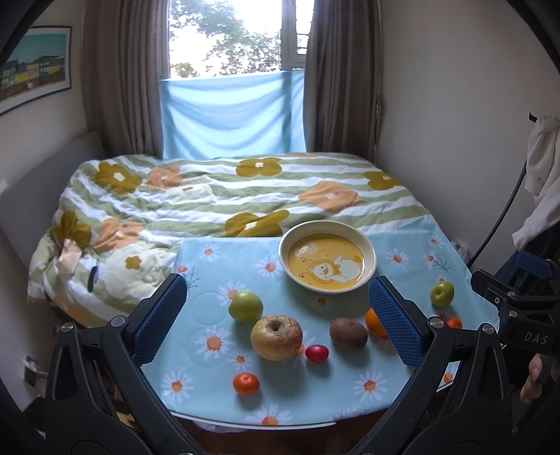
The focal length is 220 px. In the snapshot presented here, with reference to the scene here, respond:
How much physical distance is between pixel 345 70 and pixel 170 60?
1302 mm

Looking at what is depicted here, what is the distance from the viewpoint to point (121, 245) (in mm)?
696

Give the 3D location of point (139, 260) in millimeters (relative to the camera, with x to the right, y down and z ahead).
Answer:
(-500, 167, 642)

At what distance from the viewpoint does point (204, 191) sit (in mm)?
1027

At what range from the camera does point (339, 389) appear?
225 mm

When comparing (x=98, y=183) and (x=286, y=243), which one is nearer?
(x=286, y=243)

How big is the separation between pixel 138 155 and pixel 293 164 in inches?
44.16

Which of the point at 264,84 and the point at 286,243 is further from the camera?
the point at 264,84

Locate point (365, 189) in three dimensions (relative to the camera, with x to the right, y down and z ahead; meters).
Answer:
(0.451, -0.128, 1.058)

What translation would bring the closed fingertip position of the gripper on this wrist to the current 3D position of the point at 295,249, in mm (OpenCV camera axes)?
(37, 42, 331)

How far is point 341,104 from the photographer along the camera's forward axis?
54.83 inches

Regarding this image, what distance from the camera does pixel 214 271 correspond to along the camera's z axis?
420mm

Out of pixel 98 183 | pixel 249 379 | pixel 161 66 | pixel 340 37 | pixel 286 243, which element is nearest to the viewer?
pixel 249 379

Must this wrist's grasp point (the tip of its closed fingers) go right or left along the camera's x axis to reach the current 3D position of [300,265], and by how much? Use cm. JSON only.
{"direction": "right", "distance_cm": 4.3}

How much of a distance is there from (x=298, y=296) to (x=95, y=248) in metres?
0.878

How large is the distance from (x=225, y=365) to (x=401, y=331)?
295mm

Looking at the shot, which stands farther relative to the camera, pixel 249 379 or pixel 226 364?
pixel 226 364

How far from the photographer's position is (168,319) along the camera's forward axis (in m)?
0.083

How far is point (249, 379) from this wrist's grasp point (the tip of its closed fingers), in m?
0.214

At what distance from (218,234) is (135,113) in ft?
3.831

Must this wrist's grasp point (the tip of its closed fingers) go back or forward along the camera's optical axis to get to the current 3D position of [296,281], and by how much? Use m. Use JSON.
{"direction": "forward", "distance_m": 0.230}

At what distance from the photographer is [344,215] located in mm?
880

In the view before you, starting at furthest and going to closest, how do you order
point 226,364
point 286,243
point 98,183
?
1. point 98,183
2. point 286,243
3. point 226,364

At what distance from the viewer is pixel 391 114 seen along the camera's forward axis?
123.1 centimetres

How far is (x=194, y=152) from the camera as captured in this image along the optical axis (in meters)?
1.584

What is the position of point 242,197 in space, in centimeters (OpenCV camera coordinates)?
(-17.3, -7.6, 100.6)

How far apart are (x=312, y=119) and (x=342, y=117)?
0.228 metres
